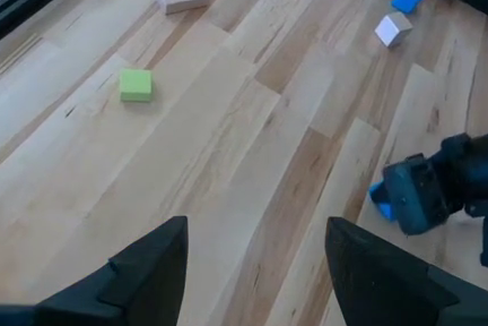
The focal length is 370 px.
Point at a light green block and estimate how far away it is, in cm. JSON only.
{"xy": [134, 78], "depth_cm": 37.2}
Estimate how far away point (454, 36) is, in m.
0.554
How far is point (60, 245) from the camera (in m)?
0.304
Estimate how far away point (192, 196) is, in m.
0.349
